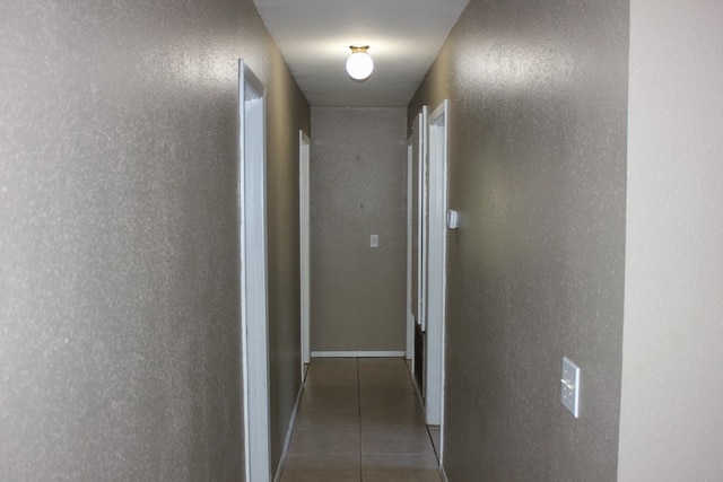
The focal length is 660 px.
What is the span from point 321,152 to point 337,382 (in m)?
2.12

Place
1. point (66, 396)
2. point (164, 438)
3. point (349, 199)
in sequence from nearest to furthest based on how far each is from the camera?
point (66, 396)
point (164, 438)
point (349, 199)

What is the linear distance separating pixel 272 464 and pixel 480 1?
2430 millimetres

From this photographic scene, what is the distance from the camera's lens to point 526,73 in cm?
194

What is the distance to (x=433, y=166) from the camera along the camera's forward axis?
4324 millimetres

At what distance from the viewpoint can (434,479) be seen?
144 inches

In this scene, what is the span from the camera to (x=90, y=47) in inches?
43.8

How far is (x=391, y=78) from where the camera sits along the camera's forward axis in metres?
4.69

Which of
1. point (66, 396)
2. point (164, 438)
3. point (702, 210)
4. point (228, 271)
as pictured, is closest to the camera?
point (66, 396)

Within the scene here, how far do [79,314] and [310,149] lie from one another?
5.09 meters

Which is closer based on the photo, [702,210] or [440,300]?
[702,210]

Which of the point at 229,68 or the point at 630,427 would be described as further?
the point at 229,68

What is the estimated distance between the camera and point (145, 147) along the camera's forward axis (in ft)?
4.57

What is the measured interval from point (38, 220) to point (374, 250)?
538 centimetres

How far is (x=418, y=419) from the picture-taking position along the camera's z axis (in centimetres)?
462

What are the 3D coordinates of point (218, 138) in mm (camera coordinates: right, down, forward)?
(-457, -329, 2111)

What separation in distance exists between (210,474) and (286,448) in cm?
210

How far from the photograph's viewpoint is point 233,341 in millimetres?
2354

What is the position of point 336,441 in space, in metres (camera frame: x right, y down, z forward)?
(-0.16, 1.28, 4.20)

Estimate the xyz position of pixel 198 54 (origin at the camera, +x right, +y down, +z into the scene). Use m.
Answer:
(-0.46, -0.52, 1.86)

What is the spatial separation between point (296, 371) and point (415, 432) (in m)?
1.01

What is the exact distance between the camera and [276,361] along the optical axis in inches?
141
